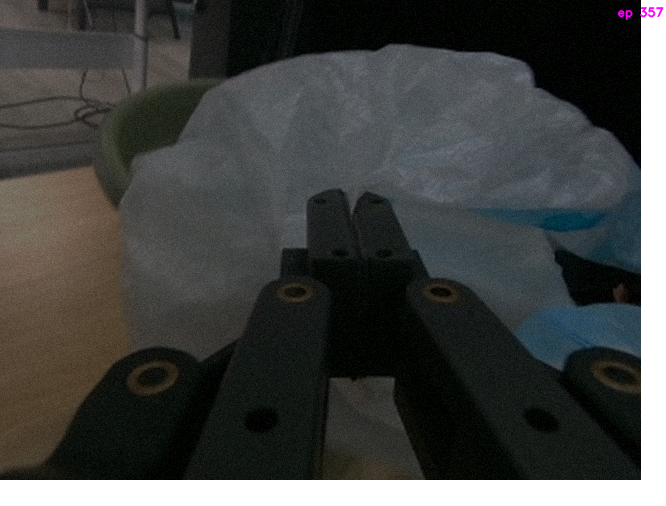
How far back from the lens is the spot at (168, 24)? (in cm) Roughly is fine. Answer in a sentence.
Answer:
Judging by eye, the spot at (168, 24) is 362 cm from the camera.
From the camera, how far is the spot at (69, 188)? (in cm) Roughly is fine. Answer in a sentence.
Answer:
The spot at (69, 188) sits 47 cm from the camera.
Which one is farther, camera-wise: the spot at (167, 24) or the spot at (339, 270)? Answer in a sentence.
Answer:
Of the two, the spot at (167, 24) and the spot at (339, 270), the farther is the spot at (167, 24).
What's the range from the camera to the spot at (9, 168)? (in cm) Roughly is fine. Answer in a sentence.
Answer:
The z-distance from the camera to the spot at (9, 168) is 151 cm.
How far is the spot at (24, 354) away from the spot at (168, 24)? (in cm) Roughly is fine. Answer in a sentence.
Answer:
The distance separating the spot at (24, 354) and the spot at (168, 24) is roughly 396 cm.
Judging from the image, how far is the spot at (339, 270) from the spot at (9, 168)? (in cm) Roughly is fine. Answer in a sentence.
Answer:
The real-world distance between the spot at (339, 270) and the spot at (9, 168) is approximately 182 cm.
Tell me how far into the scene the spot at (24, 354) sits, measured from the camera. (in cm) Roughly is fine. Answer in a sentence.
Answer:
The spot at (24, 354) appears at a camera distance of 30 cm.
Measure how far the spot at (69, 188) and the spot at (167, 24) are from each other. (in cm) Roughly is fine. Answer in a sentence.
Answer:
From the spot at (69, 188) to the spot at (167, 24) it is 373 cm.
